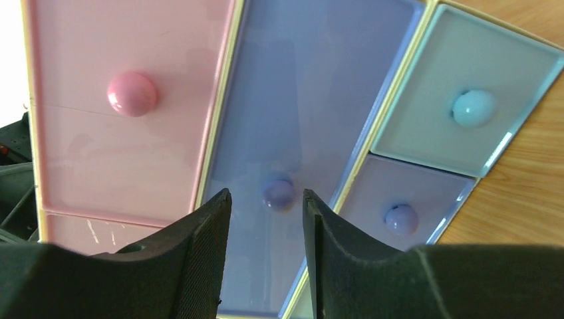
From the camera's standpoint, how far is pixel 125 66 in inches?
4.87

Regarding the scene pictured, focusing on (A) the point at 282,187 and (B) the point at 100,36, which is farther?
(A) the point at 282,187

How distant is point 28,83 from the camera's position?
0.399 ft

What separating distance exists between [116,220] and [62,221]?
2.9cm

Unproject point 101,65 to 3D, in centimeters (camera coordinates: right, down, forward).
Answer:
(-7.7, -4.0, 12.3)

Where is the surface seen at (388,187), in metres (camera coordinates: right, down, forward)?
(0.065, 0.018, 0.169)

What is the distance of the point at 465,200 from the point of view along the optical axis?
17.9cm

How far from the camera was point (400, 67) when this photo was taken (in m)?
0.135

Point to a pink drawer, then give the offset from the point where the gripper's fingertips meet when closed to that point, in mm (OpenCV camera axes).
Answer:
(127, 133), offset (-67, -31, -12)

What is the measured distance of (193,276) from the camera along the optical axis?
7.6cm

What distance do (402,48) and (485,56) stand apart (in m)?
0.041

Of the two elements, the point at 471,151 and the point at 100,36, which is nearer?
the point at 100,36

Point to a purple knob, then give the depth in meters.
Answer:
(279, 193), 0.158 meters

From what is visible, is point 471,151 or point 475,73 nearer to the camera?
point 475,73

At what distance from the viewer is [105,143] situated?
139mm

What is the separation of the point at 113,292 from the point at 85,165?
0.122 metres

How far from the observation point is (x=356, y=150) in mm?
155

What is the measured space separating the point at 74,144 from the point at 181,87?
0.201ft

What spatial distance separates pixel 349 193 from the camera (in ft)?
0.553
